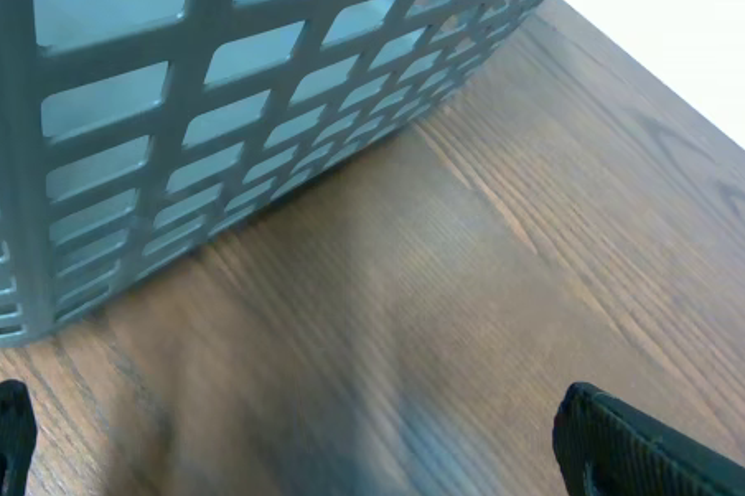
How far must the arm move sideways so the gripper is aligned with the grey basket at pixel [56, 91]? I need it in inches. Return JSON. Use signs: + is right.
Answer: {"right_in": -1.5}
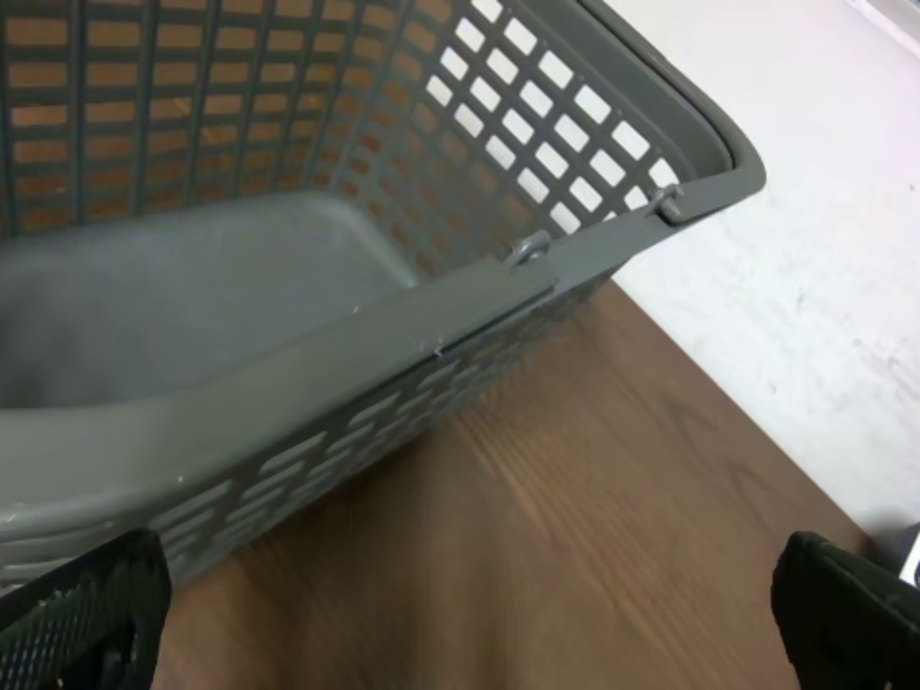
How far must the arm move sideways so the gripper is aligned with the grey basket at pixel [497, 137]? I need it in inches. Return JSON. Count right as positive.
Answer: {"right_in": 0.6}
